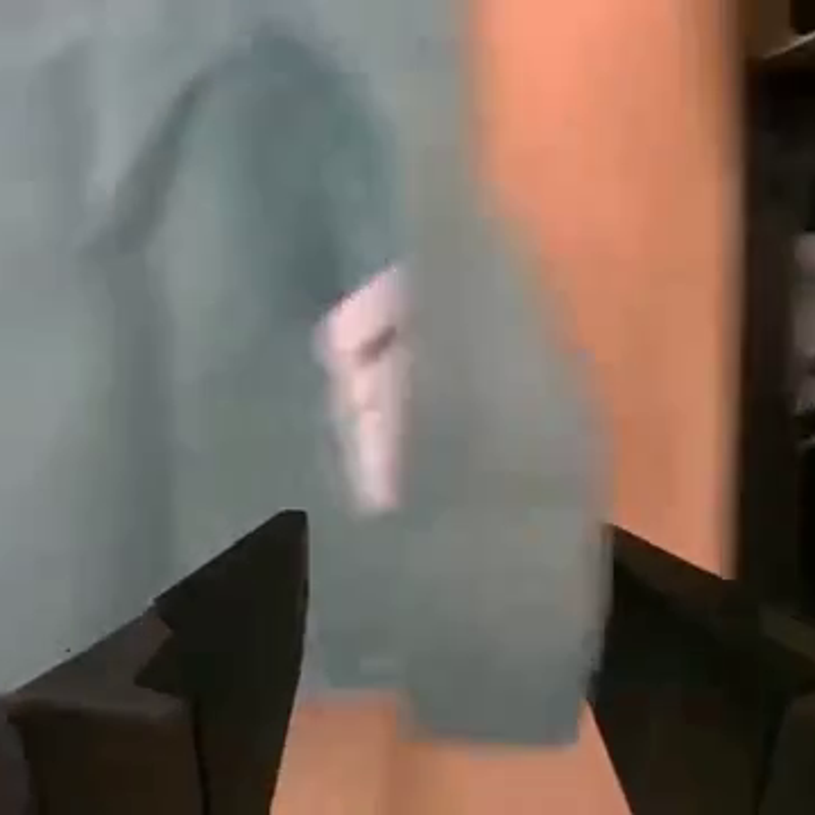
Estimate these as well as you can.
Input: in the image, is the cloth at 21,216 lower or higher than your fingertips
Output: The cloth at 21,216 is higher in the image.
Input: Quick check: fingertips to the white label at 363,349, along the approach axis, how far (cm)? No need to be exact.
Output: Something like 4 centimeters.
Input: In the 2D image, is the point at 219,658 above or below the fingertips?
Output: The point at 219,658 appears below the fingertips in the 2D image.
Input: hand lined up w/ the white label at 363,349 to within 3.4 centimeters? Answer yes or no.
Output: yes
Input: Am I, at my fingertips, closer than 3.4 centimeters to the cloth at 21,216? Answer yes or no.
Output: no
